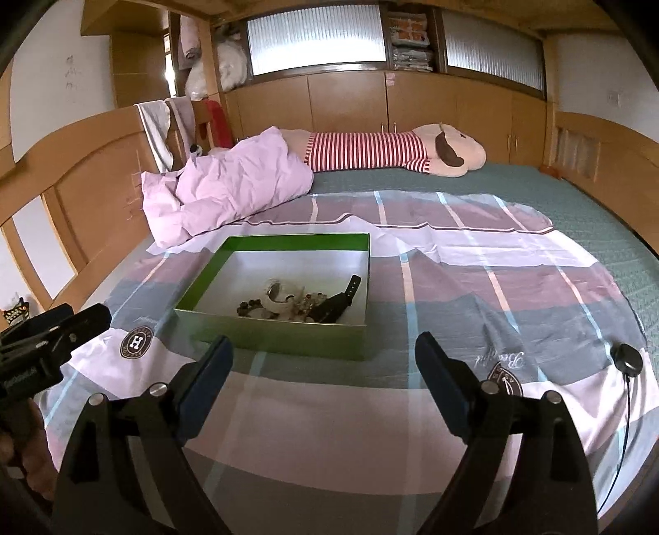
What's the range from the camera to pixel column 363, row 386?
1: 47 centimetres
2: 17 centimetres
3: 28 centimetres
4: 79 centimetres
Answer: 3
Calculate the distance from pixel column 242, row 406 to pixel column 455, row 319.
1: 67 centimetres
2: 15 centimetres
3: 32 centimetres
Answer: 3
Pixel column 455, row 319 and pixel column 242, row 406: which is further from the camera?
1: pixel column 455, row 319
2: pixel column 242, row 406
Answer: 1
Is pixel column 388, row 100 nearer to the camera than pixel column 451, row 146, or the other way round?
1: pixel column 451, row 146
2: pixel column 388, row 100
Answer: 1
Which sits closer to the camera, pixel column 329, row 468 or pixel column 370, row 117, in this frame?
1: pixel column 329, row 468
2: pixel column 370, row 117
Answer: 1
